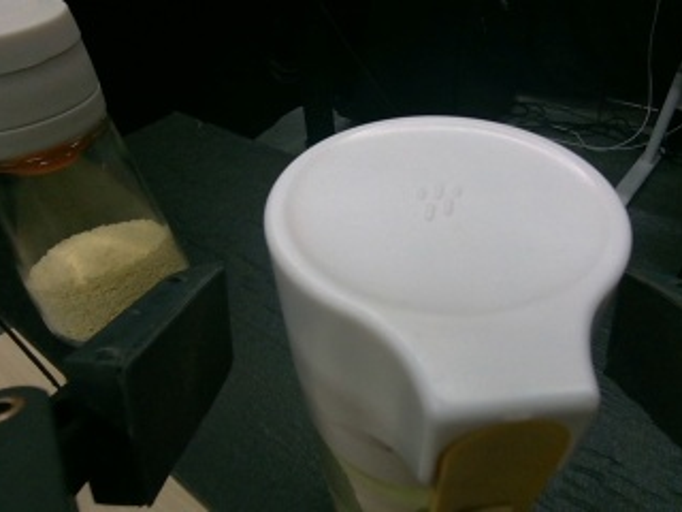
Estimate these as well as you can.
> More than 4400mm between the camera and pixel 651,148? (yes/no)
No.
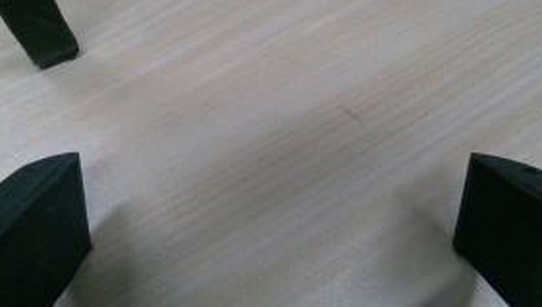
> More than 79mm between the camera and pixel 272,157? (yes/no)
Yes.
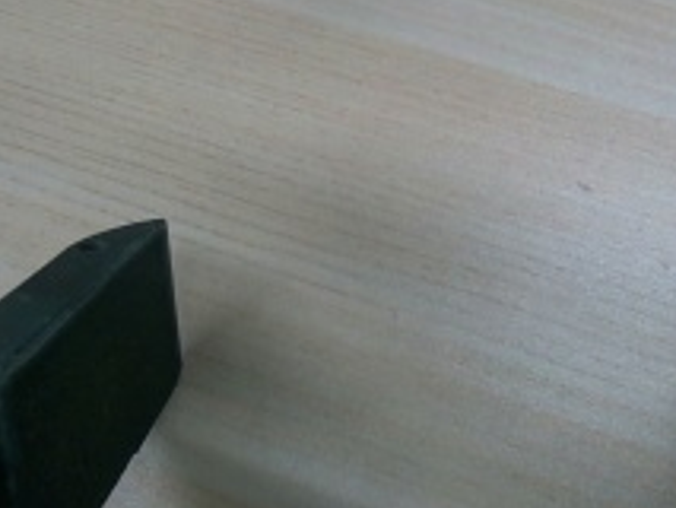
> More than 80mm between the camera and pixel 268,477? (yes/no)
Yes.
